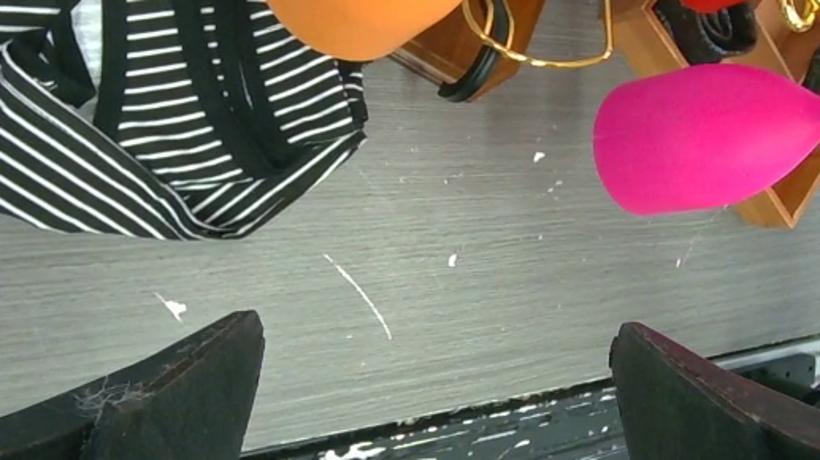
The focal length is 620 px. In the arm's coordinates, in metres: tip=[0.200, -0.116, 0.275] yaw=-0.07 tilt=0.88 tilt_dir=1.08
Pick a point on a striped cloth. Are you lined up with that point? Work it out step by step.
Striped cloth: pixel (143, 102)
Spot straight below the gripper: (243, 242)
Error right in the picture ≈ -0.056 m
Error up in the picture ≈ 0.079 m
Picture right, in the arm's axes = (cos(yaw), sin(yaw)) = (cos(-0.07), sin(-0.07)) = (0.998, -0.070)
Picture up, in the arm's axes = (-sin(yaw), cos(yaw)) = (0.070, 0.998)
Move = error right × picture right + error up × picture up = -0.056 × (0.998, -0.070) + 0.079 × (0.070, 0.998) = (-0.050, 0.083) m
Goal = tip + move = (0.200, -0.116) + (-0.050, 0.083) = (0.150, -0.033) m
Length of the move = √((-0.050)² + 0.083²) = 0.097 m
Lined up (within 0.02 m)? 0.097 ≥ 0.02, so no
